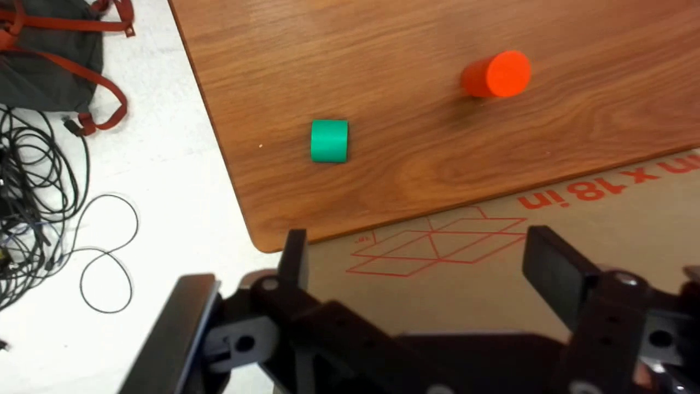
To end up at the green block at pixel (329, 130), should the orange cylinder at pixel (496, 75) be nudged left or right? left
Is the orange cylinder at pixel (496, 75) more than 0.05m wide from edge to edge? no
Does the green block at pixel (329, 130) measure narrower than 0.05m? yes
